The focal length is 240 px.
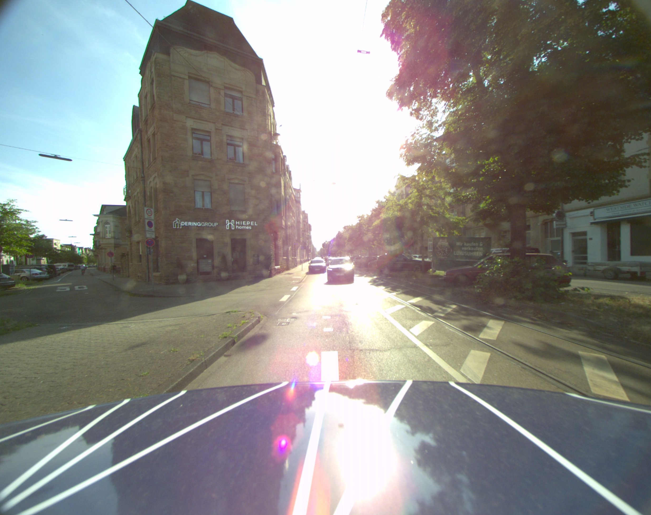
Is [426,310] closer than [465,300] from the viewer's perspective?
Yes

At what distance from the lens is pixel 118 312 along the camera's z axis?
8464 mm

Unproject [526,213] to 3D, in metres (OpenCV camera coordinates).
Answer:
(6.89, -1.52, 8.20)

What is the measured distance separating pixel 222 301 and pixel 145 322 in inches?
139

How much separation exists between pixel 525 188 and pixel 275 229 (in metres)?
17.1

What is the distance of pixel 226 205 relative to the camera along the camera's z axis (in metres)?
17.4

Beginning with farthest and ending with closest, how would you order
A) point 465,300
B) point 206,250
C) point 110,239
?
point 110,239 → point 206,250 → point 465,300

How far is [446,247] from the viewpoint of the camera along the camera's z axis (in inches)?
481

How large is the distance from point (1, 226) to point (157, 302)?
1740 centimetres

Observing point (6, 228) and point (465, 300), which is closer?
point (465, 300)

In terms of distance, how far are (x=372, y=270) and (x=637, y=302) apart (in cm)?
1783

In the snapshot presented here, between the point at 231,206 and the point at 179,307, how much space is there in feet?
33.8

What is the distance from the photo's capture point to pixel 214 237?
17117 millimetres

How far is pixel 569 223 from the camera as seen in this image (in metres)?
17.3

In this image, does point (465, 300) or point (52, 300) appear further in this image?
point (52, 300)

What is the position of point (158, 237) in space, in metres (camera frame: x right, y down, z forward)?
(-11.34, -1.34, 16.48)

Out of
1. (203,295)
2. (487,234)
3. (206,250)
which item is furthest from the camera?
(487,234)

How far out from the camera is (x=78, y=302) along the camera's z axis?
38.0ft

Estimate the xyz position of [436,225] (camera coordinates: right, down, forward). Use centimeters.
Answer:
(682, -195, 1471)

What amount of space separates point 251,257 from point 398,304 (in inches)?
512

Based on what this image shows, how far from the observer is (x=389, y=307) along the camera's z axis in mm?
7677

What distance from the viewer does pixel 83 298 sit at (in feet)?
42.6

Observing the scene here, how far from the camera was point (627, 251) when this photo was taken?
45.8 feet
